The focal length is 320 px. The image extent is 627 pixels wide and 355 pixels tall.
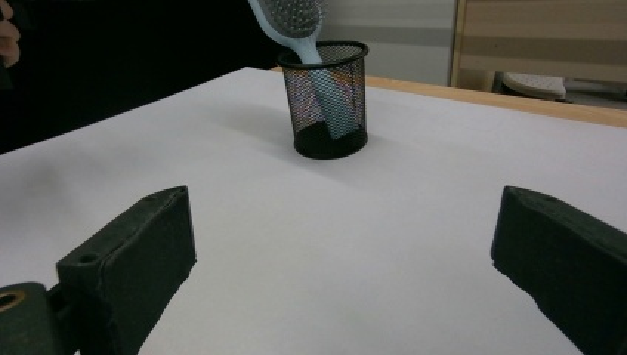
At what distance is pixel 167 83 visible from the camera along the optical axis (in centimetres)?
98.2

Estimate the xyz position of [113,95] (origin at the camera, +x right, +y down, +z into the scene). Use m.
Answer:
(-0.548, -0.224, 0.876)

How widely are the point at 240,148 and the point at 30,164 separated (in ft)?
0.92

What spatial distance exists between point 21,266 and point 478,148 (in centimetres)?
41.0

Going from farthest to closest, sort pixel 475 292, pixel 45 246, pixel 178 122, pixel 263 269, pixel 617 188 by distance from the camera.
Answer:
1. pixel 178 122
2. pixel 45 246
3. pixel 617 188
4. pixel 263 269
5. pixel 475 292

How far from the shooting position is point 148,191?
32.3 cm

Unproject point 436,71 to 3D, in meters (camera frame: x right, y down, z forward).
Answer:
(0.558, -0.474, 1.442)

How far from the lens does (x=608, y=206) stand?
229 millimetres

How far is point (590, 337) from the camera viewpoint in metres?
0.07

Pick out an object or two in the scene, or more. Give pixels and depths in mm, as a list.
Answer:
- cup (326, 101): 298 mm

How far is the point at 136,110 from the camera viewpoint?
0.54m

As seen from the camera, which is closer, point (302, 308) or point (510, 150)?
point (302, 308)

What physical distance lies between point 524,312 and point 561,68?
1350 millimetres

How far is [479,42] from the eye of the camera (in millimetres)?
1297

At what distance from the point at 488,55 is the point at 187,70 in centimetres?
116.3

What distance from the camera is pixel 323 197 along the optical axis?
0.28 metres

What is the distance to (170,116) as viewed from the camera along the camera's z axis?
498mm

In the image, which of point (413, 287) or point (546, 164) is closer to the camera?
point (413, 287)
